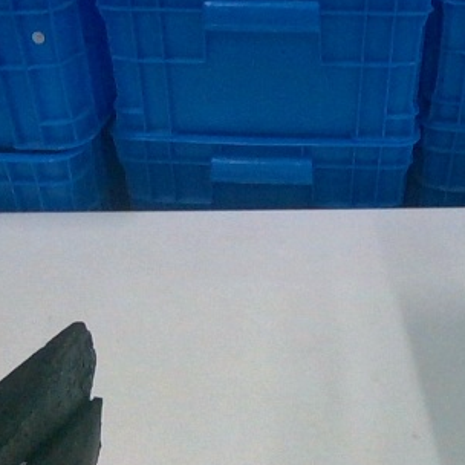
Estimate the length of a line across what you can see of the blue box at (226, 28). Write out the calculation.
Actual size ≈ 28.8 cm
Opposite edges: (107, 28), (422, 28)
Size in the image = 422 − 107 = 315 px
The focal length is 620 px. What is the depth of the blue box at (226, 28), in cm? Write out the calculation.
Distance from the camera = focal length × actual size ÷ size in the image = 620 × 28.8 ÷ 315 = 56.7 cm
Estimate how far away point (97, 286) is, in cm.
50.2
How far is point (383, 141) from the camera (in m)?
0.613
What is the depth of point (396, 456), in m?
0.364
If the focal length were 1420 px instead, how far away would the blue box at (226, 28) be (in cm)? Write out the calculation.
Distance from the camera = focal length × actual size ÷ size in the image = 1420 × 28.8 ÷ 315 = 129.8 cm
